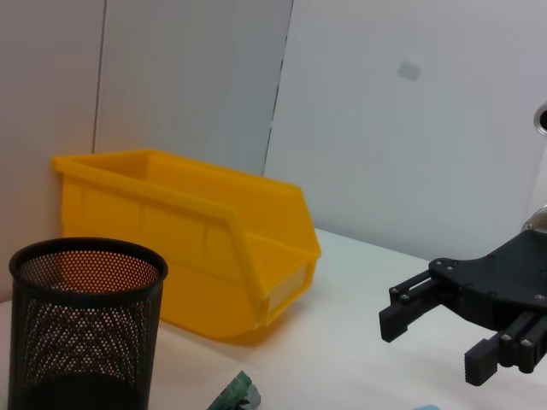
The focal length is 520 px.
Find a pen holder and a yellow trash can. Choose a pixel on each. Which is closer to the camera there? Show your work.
Pen holder: pixel (81, 325), depth ~ 26.1 cm
Yellow trash can: pixel (197, 248), depth ~ 41.3 cm
Comparison: 26.1 < 41.3
Closer: pen holder
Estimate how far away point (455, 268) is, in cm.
34.7
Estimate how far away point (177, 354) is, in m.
0.410
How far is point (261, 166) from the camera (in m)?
0.867
